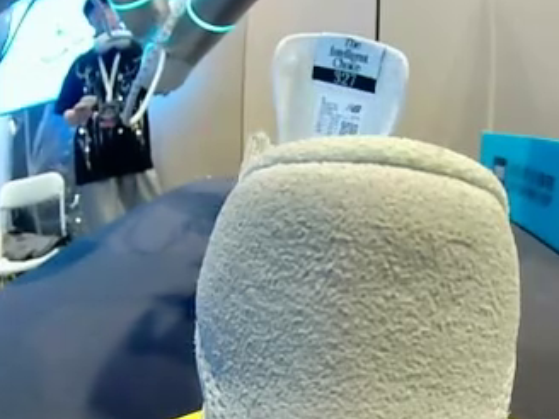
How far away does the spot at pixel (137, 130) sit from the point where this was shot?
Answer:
150.9 centimeters
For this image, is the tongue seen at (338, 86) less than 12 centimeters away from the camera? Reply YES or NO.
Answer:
NO
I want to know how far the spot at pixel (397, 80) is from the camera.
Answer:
16.2 centimeters
